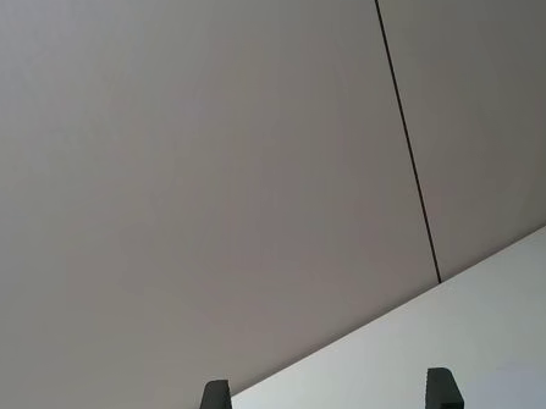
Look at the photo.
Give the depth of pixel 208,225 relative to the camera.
Around 51.9 centimetres.
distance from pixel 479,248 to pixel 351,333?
That's roughly 24.2 centimetres.
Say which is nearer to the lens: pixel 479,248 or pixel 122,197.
Pixel 122,197 is nearer the lens.
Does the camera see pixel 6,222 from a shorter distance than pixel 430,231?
yes
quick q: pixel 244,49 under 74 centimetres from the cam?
yes
